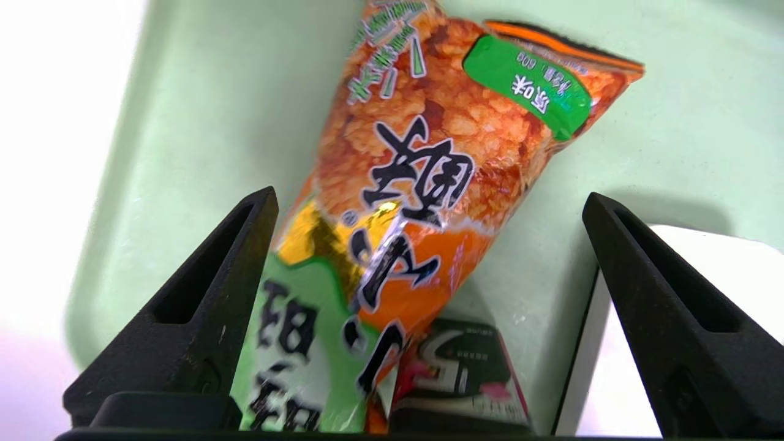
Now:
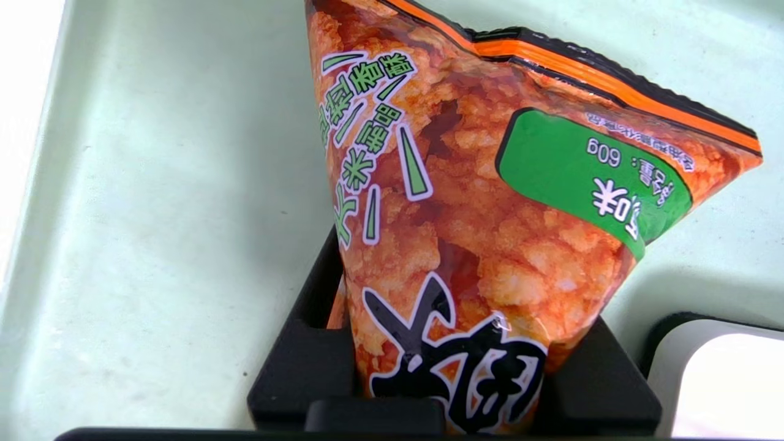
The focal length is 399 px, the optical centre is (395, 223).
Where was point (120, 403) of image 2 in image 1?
hidden
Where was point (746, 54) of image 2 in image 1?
[675, 18]
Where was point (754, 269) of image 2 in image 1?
[684, 187]
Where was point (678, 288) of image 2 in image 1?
[627, 204]
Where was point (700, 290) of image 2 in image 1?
[643, 205]
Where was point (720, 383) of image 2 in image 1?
hidden
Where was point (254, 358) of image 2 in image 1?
hidden
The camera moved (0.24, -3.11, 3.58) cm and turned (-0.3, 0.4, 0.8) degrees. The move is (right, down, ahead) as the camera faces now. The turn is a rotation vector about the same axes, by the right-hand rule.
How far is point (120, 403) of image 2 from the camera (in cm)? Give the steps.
Same point in image 1: hidden, so can't triangulate
Estimated depth ≈ 15.3 cm
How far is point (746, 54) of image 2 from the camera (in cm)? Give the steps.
Same point in image 1: (675, 18)
Lens distortion: small
Without the rotation = (675, 18) rotated by (0.3, -0.4, -0.8) degrees = (669, 12)
Shift in x = 669 − 746 = -77 px
Pixels from centre = 669 − 395 = 274 px
Depth = (focal length × move right − pixels from centre × move ahead) / shift = (399 × 0.24 − 274 × 3.58) / (-77) = (95.76 − 980.92) / (-77) = -885.16 / (-77) = 11.5 cm
